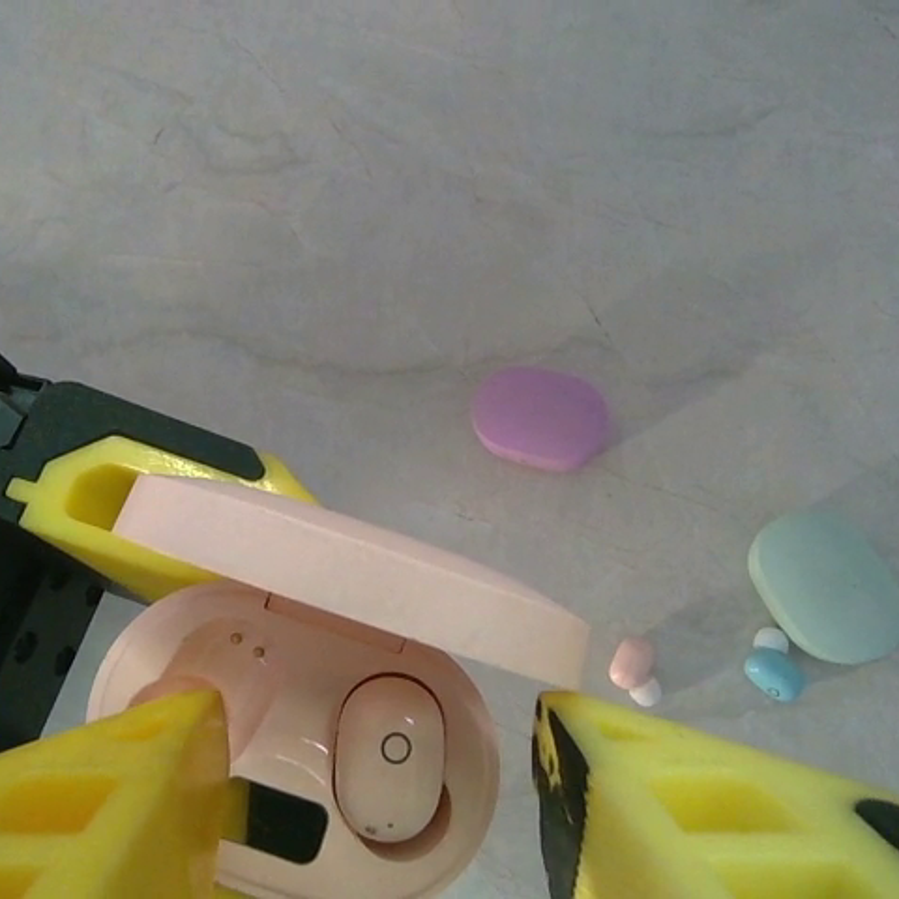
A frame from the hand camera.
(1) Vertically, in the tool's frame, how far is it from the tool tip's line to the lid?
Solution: Up: 2.9 centimeters.
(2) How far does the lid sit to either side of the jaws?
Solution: Left: 0.3 centimeters.
